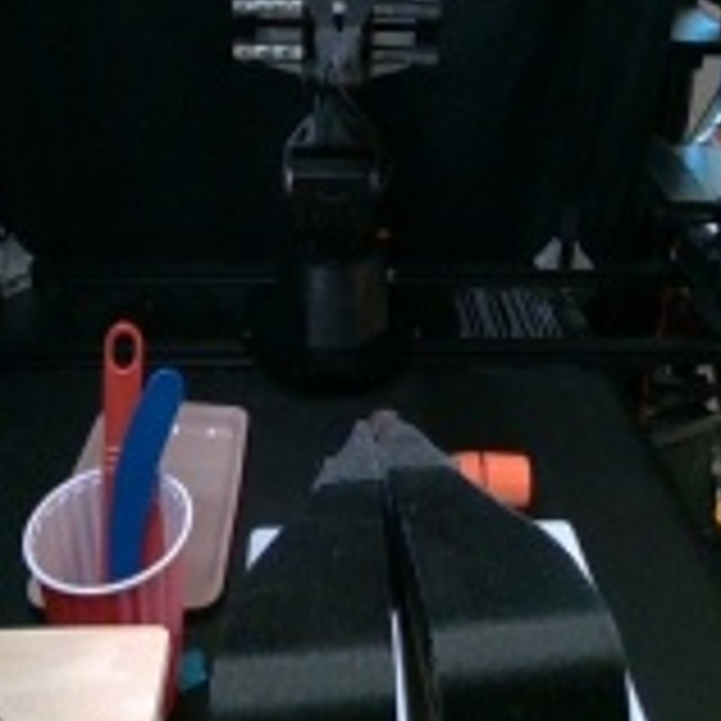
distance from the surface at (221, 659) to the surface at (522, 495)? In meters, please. 0.439 meters
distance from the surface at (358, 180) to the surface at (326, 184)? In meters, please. 0.026 meters
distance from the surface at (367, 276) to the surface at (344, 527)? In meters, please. 0.523 meters
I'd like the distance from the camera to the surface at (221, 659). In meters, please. 0.075 meters
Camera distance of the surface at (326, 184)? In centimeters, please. 57.0 centimeters
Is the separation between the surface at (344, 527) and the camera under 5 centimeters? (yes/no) no
